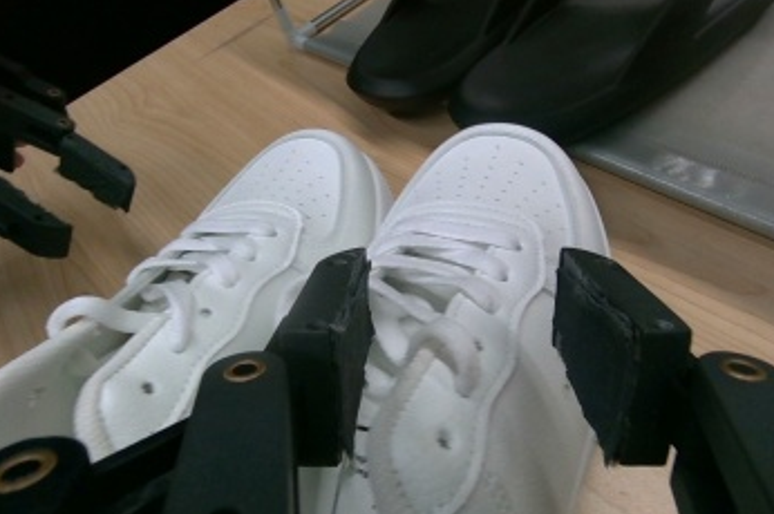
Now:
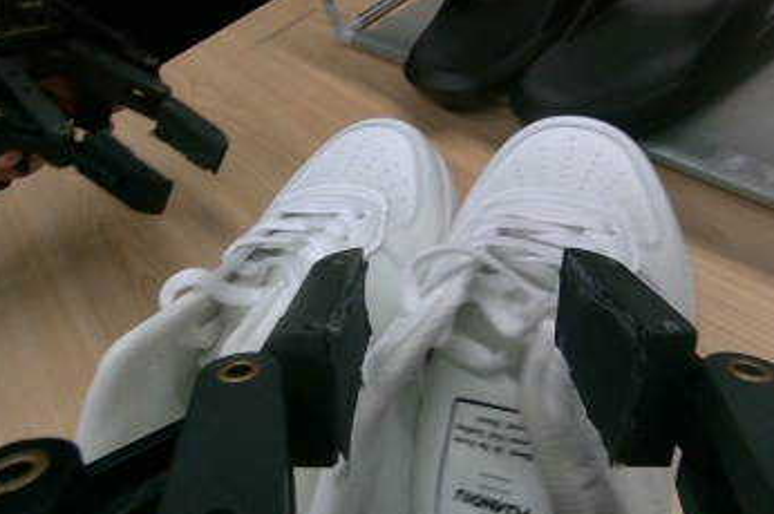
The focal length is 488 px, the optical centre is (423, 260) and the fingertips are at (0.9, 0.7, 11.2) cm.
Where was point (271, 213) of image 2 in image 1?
[185, 233]
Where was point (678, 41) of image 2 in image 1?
[618, 42]
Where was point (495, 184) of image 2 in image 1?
[415, 197]
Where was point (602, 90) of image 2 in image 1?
[540, 94]
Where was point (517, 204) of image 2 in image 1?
[428, 220]
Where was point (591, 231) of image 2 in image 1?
[497, 247]
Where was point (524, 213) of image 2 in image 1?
[432, 229]
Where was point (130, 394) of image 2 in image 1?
[6, 434]
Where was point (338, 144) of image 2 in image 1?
[267, 157]
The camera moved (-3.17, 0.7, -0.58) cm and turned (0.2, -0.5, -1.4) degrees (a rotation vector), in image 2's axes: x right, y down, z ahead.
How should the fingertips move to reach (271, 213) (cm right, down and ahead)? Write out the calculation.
In image 1: (185, 233)
Lens distortion: small
Corrected for the turn = (185, 233) rotated by (-0.2, 0.5, 1.4) degrees = (191, 229)
Shift in x = 191 - 271 = -80 px
Pixels from centre = 191 - 423 = -232 px
Depth = (focal length * move right - pixels from centre * move ahead) / shift = (488 * (-3.17) - (-232) * (-0.58)) / (-80) = (-1546.96 - 134.56) / (-80) = -1681.52 / (-80) = 21.0 cm
Right of the camera = (x - centre x) * depth / focal length = (271 - 423) * 21.0 / 488 = -6.5 cm
Down from the camera = (y - centre y) * depth / focal length = (213 - 260) * 21.0 / 488 = -2.0 cm
Offset = (right, down, depth) - fingertips = (-6.5, -2.0, 21.0) - (0.9, 0.7, 11.2) = (-7.4, -2.7, 9.8) cm
Between the fingers? no
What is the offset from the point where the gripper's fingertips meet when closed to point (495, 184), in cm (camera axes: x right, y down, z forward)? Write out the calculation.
In image 1: (415, 197)
Lens distortion: small
Corrected for the turn = (415, 197) rotated by (-0.2, 0.5, 1.4) degrees = (421, 199)
Shift in x = 421 - 495 = -74 px
Pixels from centre = 421 - 423 = -2 px
Depth = (focal length * move right - pixels from centre * move ahead) / shift = (488 * (-3.17) - (-2) * (-0.58)) / (-74) = (-1546.96 - 1.16) / (-74) = -1548.12 / (-74) = 20.9 cm
Right of the camera = (x - centre x) * depth / focal length = (495 - 423) * 20.9 / 488 = 3.1 cm
Down from the camera = (y - centre y) * depth / focal length = (184 - 260) * 20.9 / 488 = -3.3 cm
Offset = (right, down, depth) - fingertips = (3.1, -3.3, 20.9) - (0.9, 0.7, 11.2) = (2.2, -4.0, 9.7) cm
Between the fingers? no
